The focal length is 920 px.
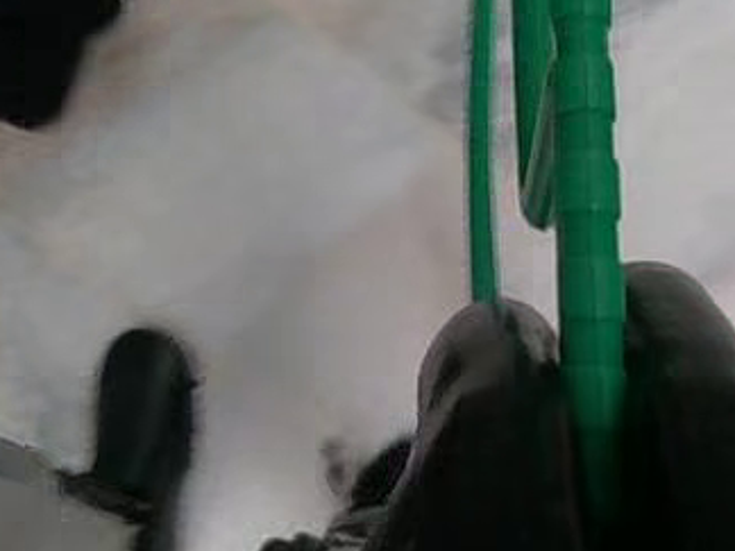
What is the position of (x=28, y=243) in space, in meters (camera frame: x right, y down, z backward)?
(-0.232, -0.021, -0.656)

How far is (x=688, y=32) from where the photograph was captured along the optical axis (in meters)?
0.595

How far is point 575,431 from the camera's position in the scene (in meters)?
0.069

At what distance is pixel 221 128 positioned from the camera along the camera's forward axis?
0.634 meters

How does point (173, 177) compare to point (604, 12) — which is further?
point (173, 177)

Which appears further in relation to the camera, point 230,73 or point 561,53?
point 230,73

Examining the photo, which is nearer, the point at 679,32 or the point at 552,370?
the point at 552,370

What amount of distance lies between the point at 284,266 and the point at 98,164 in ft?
0.474

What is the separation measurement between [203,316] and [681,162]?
13.31 inches

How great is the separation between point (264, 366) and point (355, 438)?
0.260ft

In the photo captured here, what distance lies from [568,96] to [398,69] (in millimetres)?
552

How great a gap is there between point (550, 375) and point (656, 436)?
0.42 inches

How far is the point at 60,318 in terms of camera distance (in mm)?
655

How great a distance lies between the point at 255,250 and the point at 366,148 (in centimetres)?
10.2

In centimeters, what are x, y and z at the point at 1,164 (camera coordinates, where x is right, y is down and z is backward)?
(-24.9, -7.5, -65.7)

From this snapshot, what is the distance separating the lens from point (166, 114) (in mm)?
639

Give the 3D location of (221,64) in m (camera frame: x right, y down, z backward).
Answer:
(-0.097, -0.141, -0.635)

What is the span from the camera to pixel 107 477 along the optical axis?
57.8 centimetres

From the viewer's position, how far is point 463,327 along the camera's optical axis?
8.6cm

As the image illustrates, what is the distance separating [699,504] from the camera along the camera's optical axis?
58 millimetres

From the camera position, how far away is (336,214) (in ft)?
2.044
